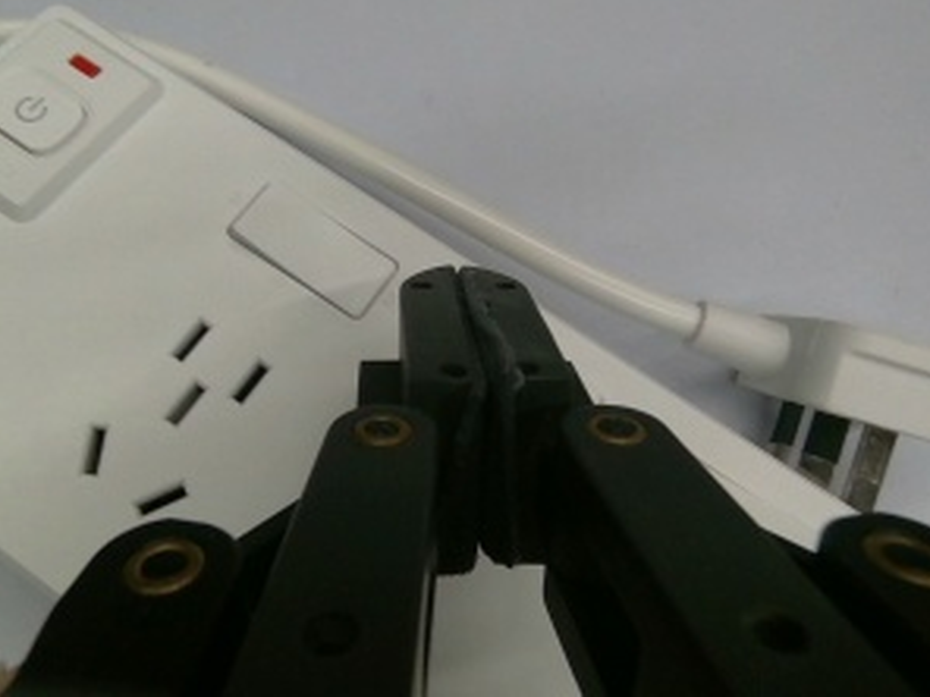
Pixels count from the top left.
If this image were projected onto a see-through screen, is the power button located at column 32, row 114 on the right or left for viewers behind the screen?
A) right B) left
A
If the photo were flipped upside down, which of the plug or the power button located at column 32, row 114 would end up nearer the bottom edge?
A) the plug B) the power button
B
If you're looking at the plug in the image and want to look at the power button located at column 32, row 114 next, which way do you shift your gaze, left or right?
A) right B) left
B
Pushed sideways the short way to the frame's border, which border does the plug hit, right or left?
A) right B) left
A
